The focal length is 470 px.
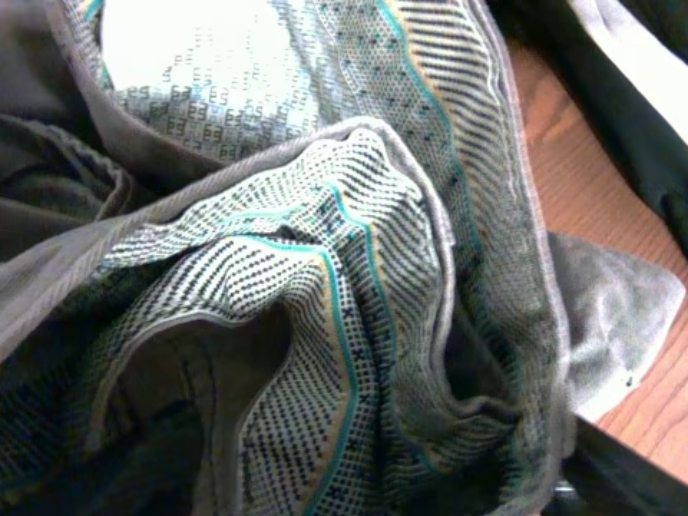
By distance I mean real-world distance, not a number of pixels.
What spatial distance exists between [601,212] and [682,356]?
0.320ft

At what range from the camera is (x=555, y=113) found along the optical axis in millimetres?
295

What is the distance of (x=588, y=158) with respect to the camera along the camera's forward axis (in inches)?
11.50

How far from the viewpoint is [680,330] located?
0.27 m

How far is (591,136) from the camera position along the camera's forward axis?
0.981 feet

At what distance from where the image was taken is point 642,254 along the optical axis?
0.28 meters

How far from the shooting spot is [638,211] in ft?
0.95

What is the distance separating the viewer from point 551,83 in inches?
11.92

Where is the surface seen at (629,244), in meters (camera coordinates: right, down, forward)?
(0.178, -0.009, 0.281)

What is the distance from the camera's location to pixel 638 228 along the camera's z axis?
0.29 meters

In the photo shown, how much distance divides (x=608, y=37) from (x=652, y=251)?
0.15 m

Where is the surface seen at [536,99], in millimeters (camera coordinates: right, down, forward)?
(125, -102, 294)

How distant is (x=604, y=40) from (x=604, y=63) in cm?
2.5

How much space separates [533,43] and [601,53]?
4.3cm

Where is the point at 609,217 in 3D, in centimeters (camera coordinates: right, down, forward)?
(16.6, -2.6, 28.2)

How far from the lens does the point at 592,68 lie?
29.4cm
